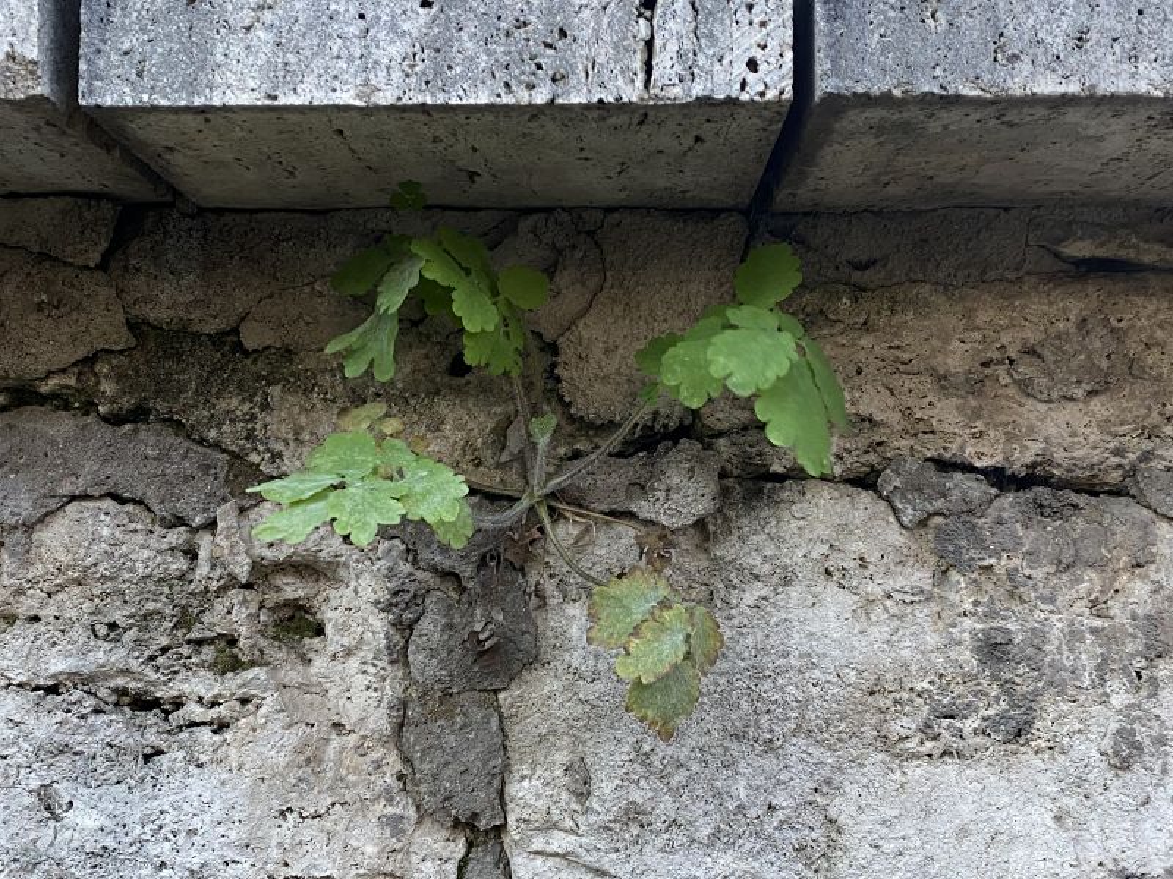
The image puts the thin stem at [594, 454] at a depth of 66 centimetres.
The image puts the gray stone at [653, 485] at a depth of 69 centimetres.
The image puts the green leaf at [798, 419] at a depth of 57 centimetres.
